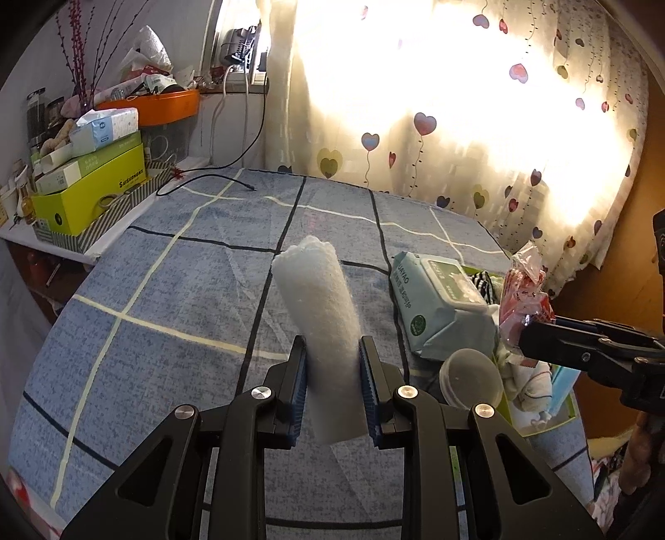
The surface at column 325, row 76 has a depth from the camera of 46.4 centimetres.
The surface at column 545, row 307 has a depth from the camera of 9.8 centimetres.
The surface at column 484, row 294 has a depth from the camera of 34.2 centimetres.
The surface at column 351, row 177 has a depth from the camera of 59.6 centimetres.
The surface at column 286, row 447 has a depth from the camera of 6.6 centimetres.
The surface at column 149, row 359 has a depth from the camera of 19.8 centimetres.
